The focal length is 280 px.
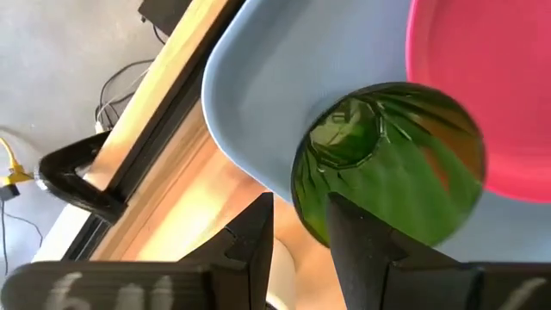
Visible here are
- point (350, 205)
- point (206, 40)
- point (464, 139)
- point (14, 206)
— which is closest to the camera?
point (350, 205)

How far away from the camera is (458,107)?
0.369ft

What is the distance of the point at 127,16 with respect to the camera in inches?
39.51

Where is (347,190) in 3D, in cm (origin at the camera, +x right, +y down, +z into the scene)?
(3.4, 1.6, 13.6)

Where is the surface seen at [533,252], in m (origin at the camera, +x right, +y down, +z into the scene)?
(0.242, 0.090, 0.261)

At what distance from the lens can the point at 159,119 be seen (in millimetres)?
227

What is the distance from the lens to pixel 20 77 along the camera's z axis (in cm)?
109.3

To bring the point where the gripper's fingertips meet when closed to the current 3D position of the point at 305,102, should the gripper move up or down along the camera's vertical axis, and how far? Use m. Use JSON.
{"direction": "up", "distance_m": 0.063}

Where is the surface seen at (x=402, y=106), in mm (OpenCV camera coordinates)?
(55, -22, 123)

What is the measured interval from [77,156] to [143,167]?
0.065 metres

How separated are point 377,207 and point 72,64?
130.8cm

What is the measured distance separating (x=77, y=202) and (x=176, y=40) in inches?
5.84

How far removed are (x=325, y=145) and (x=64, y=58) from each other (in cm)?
130.9

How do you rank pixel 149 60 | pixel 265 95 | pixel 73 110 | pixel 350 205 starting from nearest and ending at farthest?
pixel 350 205
pixel 265 95
pixel 149 60
pixel 73 110

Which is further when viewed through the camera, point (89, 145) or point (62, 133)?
point (62, 133)

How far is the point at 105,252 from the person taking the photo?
0.285 metres

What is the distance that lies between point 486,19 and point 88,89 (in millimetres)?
1283

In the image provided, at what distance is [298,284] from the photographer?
0.948 feet

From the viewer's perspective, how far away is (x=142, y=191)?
0.261 meters

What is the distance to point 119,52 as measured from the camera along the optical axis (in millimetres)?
1044

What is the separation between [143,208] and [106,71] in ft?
3.395

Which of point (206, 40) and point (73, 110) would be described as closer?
point (206, 40)

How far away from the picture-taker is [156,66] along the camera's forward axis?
21.9 cm

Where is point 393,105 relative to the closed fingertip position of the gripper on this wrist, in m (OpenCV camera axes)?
(0.041, -0.042, 0.014)

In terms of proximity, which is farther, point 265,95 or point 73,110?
point 73,110

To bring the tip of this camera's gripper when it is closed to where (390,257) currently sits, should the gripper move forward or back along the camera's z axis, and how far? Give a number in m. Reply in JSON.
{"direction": "back", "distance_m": 0.049}

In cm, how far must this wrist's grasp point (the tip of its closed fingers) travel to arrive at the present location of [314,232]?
2.8
